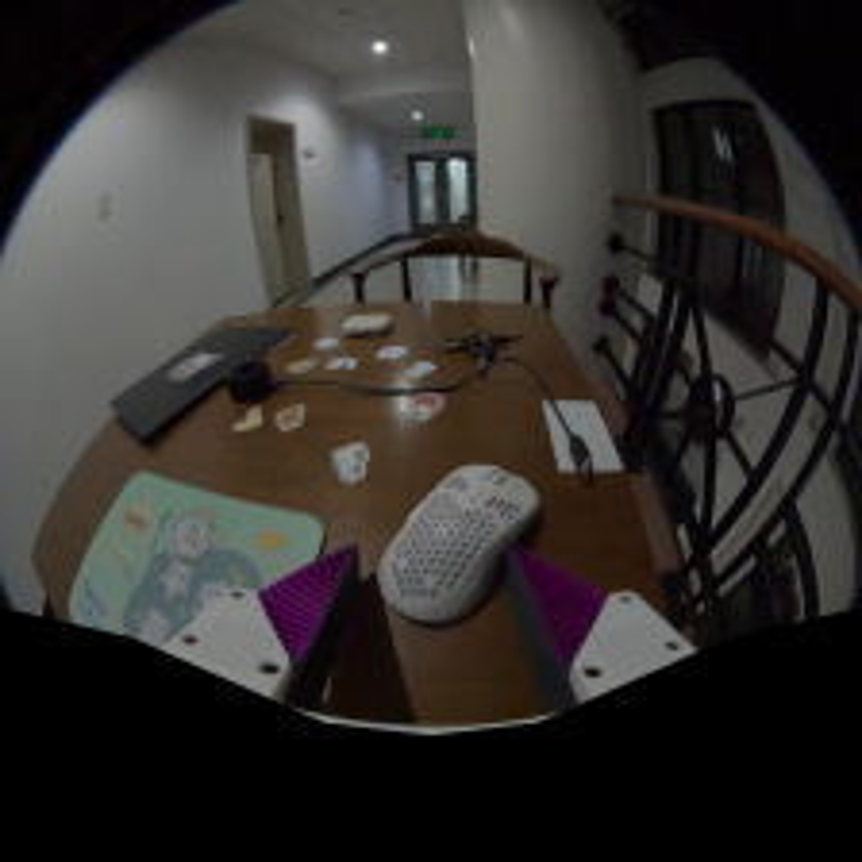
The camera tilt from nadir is 50°.
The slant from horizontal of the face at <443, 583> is 34°.
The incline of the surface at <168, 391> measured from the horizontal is 2°.
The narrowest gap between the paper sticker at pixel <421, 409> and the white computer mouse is 11.0 cm.
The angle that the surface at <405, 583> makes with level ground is 35°.
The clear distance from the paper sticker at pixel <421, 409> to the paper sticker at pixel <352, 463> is 5.4 cm.
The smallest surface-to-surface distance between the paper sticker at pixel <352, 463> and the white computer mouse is 7.6 cm.
